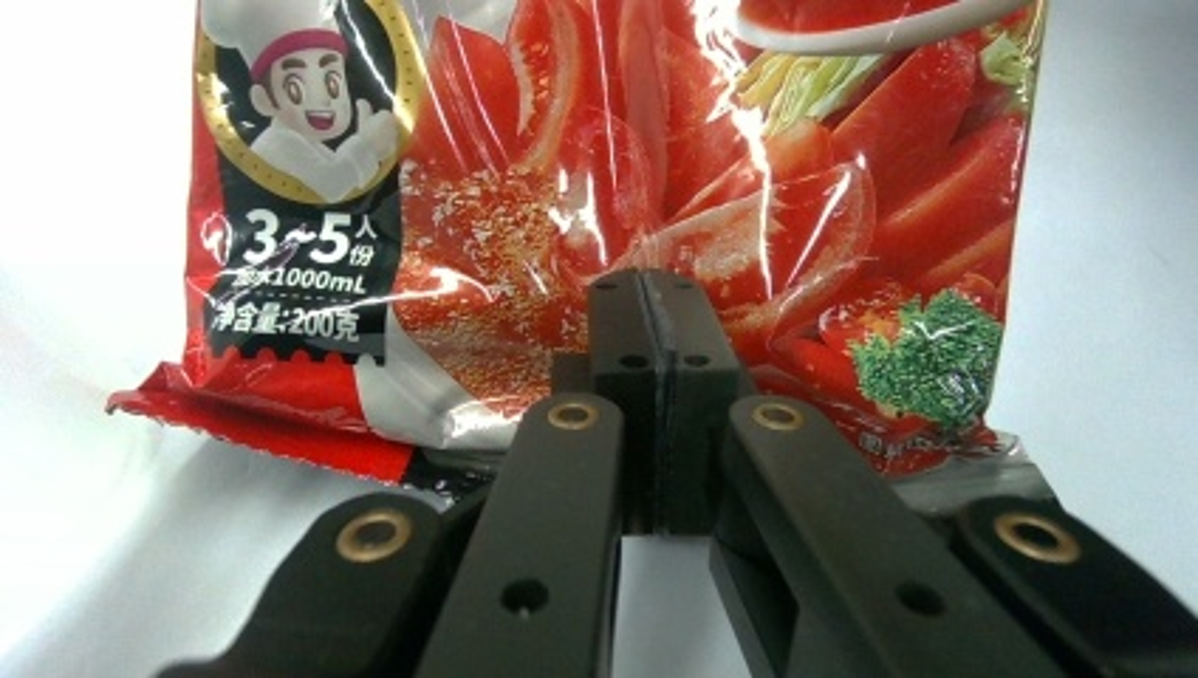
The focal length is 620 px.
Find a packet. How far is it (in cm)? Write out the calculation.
Location: (464, 153)
Opposite edges: (187, 241), (1010, 241)
Size in the image = 1010 - 187 = 823 px
Actual size ≈ 12.5 cm
Distance from the camera = focal length × actual size / size in the image = 620 × 12.5 / 823 = 9.4 cm
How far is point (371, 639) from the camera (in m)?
0.048
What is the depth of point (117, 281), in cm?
14.7
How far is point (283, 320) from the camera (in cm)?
9.1
